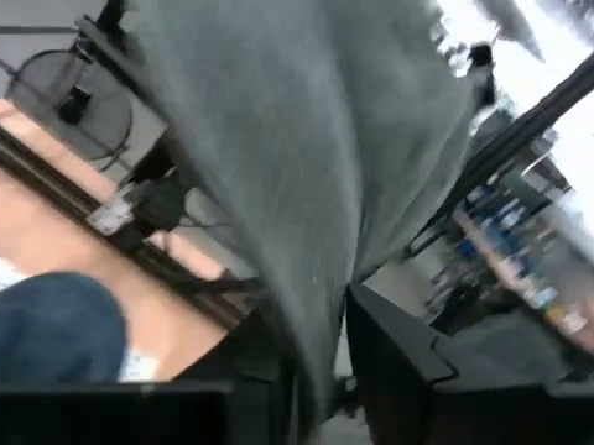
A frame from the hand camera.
(1) How far back from the lens is the point at 87,252?
A: 705 millimetres
B: 1099 millimetres
Solution: A
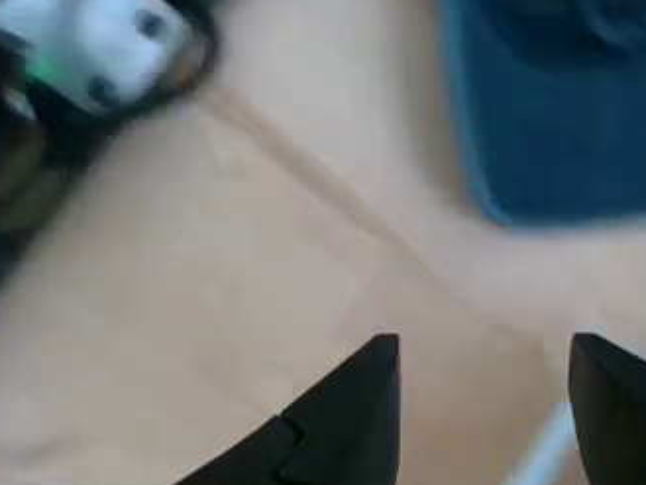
(2) How far back from the lens is the point at 529,215?
A: 270 millimetres
B: 134 millimetres
C: 546 millimetres
Solution: A
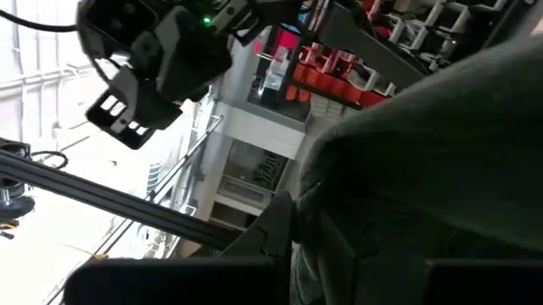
(3) How far back from the lens is the point at 341,117?
A: 2626 millimetres
B: 1535 millimetres
Solution: A
